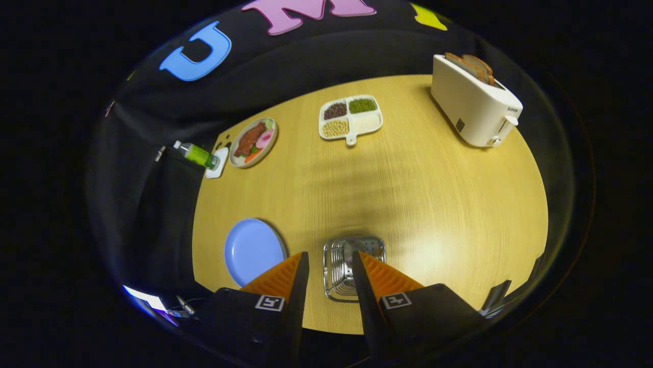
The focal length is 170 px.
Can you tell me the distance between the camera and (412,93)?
342mm

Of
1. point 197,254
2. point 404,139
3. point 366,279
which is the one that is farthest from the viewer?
point 197,254

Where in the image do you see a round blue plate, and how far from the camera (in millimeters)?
[253, 250], 344 millimeters

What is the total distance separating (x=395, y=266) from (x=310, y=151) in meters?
0.336

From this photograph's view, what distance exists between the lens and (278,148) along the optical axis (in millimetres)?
449

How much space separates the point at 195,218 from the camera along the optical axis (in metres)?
0.524

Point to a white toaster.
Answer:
(474, 102)

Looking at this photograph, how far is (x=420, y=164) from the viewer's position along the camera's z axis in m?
0.275

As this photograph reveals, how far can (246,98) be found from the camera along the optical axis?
0.523 metres

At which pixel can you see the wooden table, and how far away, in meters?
(433, 205), 0.241 meters

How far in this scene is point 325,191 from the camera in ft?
1.093

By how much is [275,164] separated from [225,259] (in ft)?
1.064

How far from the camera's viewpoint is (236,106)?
0.554m

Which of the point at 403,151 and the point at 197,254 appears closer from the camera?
the point at 403,151

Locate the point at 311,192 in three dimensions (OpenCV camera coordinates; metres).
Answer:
(-0.039, 0.004, 0.346)

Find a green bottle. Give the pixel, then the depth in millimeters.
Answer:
(196, 153), 458 millimeters

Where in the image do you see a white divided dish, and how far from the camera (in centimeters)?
(351, 117), 37.1 centimeters

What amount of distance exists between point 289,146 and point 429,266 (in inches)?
17.72

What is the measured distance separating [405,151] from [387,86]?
290mm

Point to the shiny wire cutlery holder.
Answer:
[338, 271]

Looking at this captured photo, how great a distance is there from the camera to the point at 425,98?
0.321 m

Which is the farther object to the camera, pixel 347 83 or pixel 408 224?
pixel 347 83

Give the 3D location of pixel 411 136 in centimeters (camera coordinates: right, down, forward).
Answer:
(16.9, -12.9, 30.1)
